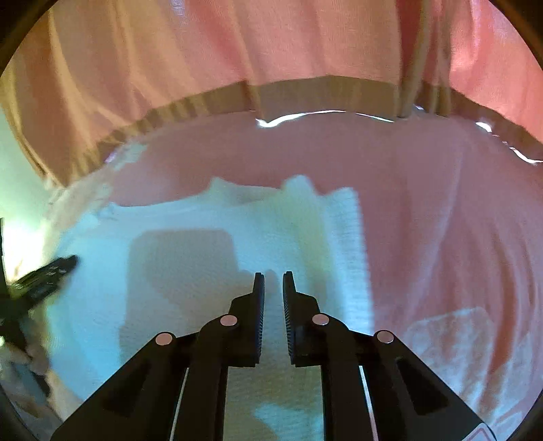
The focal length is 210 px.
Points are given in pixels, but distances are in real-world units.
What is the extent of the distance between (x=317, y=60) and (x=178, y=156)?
0.290 meters

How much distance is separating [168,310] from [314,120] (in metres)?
0.350

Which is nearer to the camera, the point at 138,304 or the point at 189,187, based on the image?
the point at 138,304

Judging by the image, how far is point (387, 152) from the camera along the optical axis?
257 mm

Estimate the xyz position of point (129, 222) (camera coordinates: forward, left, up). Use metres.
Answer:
(0.231, 0.192, 0.006)

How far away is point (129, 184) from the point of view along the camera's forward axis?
0.326 m

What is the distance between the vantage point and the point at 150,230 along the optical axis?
0.213 m

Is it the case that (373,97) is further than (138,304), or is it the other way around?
(373,97)

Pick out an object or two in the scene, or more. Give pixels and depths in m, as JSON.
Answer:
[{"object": "sweater", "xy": [190, 271], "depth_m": 0.177}]

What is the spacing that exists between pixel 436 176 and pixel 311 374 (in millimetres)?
279

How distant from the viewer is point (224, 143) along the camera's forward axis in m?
0.328

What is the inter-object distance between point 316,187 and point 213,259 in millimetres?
139

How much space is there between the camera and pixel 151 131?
0.404m

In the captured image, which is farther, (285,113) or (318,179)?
(285,113)

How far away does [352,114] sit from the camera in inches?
12.92

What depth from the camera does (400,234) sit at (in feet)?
0.608

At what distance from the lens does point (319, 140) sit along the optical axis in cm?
29.2

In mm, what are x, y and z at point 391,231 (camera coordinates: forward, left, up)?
(189, -118, -5)
